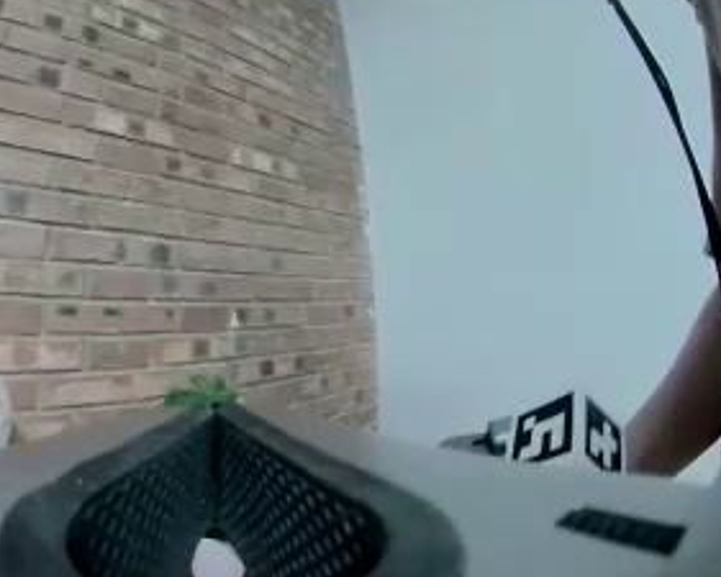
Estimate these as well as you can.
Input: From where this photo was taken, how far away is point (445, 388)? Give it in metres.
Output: 1.129m
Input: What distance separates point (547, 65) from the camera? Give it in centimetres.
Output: 97.5cm
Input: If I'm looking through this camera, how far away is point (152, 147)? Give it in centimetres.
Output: 61.5cm
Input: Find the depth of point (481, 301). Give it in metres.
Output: 1.087m
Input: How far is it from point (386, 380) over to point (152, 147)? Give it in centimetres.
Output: 92.1cm
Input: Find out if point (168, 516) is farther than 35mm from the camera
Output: Yes
